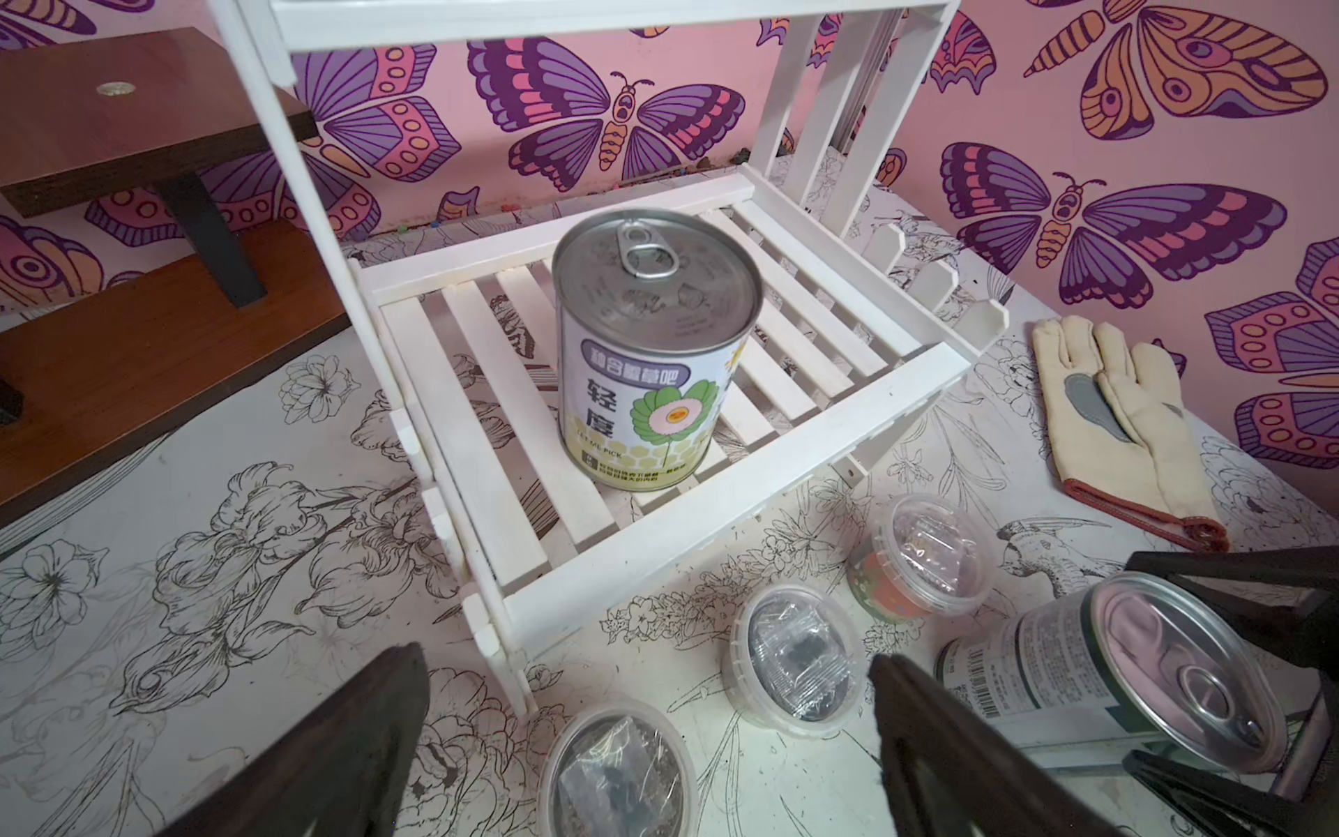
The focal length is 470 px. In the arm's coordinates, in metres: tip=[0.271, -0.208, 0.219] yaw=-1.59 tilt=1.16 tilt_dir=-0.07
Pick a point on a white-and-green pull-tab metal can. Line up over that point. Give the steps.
White-and-green pull-tab metal can: at (653, 347)
Spot straight below the gripper: (608, 756)
Gap right in the image ≈ 0.001 m
Gap up in the image ≈ 0.084 m
Image right, in the arm's axes = (cos(yaw), sin(yaw)) = (cos(-1.59), sin(-1.59)) = (-0.019, -1.000)
Image up, in the arm's axes = (-sin(yaw), cos(yaw)) = (1.000, -0.019)
Move = gap right * image right + gap up * image up = 0.001 * (-0.019, -1.000) + 0.084 * (1.000, -0.019) = (0.084, -0.003) m
Goal = tip + move = (0.271, -0.208) + (0.084, -0.003) = (0.355, -0.211) m
Length of the move = sqrt(0.084^2 + (-0.003)^2) = 0.084 m
Already lined up (within 0.02 m)? 0.084 >= 0.02, so no
